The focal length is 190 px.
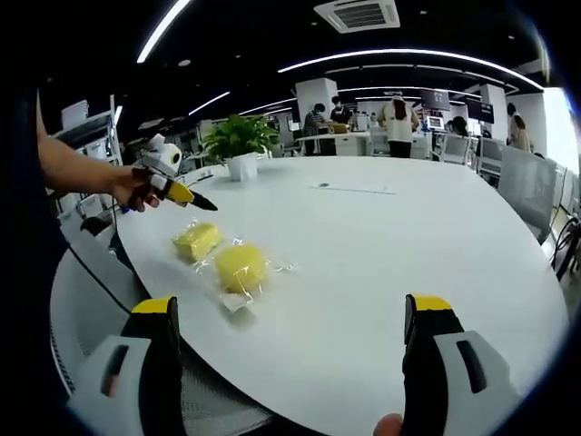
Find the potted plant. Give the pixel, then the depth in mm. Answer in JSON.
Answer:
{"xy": [240, 143], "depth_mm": 810}

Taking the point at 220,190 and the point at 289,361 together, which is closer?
the point at 289,361

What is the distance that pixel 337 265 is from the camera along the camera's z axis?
11.42 inches

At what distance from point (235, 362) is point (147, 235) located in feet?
1.778

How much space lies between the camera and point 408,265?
0.254 metres

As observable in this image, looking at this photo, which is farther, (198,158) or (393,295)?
(198,158)

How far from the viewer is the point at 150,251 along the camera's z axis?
40.0 centimetres

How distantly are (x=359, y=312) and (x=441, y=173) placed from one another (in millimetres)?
942

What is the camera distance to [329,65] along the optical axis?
3693mm

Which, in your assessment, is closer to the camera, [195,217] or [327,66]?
[195,217]

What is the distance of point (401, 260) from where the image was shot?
0.271 meters

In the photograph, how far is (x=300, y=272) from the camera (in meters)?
0.289

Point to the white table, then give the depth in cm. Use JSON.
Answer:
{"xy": [408, 245], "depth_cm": 30.0}

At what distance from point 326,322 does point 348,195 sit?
45.3 centimetres

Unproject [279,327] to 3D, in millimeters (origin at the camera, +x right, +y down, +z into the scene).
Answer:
(-15, 133, 198)

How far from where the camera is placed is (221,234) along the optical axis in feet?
1.438

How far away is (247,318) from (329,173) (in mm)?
762

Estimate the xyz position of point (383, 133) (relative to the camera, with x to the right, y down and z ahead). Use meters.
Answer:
(1.493, -1.316, 2.673)

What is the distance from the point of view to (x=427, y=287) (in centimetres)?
20.5
